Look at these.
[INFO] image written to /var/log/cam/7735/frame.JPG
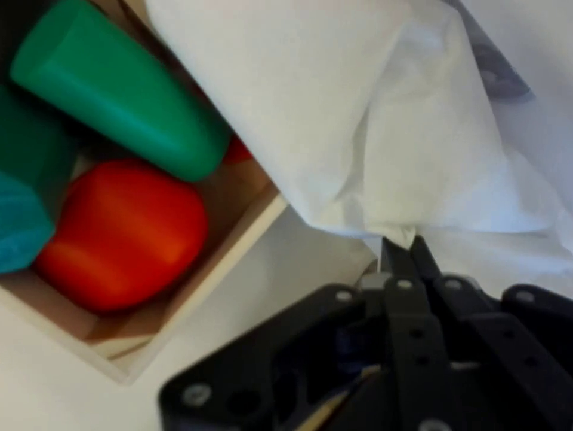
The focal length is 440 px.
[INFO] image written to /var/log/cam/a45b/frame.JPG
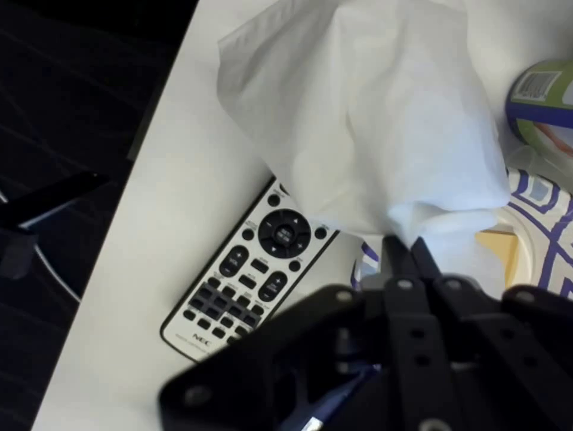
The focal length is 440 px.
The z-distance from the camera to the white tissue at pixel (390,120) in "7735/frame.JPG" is 14.9 cm.
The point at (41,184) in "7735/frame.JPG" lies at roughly 11.5 cm from the camera.
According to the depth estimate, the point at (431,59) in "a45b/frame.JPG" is 14.7 cm from the camera.
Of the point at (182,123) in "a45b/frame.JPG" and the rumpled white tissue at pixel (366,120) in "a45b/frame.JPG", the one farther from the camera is the point at (182,123) in "a45b/frame.JPG".
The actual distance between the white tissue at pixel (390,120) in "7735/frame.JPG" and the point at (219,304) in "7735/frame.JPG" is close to 11.0 cm.
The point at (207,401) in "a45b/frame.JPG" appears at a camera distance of 8.5 cm.
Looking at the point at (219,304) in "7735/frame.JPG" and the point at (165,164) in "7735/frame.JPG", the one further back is the point at (219,304) in "7735/frame.JPG".
